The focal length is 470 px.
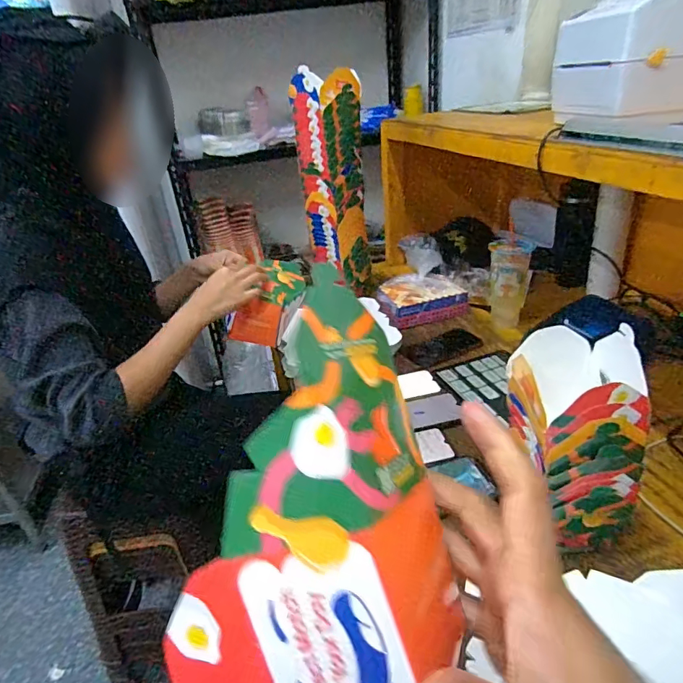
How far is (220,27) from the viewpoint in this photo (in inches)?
60.73

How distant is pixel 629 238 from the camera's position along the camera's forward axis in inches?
39.61

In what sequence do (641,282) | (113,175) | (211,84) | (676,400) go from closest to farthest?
(676,400), (641,282), (113,175), (211,84)

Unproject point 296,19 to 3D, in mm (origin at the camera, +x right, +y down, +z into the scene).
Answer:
(-161, -1138, 1655)

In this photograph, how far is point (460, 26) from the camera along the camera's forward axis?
1.49 meters

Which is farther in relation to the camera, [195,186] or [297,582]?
[195,186]

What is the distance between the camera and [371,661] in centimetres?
19.3

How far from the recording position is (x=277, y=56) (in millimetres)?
1713

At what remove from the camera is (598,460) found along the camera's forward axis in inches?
18.15

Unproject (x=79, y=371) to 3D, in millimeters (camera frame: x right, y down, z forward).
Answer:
(-366, 43, 639)

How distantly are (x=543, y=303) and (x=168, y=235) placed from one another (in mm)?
1272

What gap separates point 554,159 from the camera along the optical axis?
63.9 centimetres

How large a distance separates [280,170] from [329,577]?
1.86m

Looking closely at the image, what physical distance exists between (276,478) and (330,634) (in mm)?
69

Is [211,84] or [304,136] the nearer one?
[304,136]

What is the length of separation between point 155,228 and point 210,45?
0.64m

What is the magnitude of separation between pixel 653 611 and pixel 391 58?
1.96m

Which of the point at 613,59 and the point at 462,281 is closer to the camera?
the point at 613,59

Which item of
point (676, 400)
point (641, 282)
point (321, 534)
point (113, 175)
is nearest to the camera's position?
point (321, 534)

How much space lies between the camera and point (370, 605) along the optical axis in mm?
196

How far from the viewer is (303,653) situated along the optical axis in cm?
19.7

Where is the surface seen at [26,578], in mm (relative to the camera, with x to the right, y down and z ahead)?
(-990, 744, 1421)

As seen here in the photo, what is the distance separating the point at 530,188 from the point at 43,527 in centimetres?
177.2
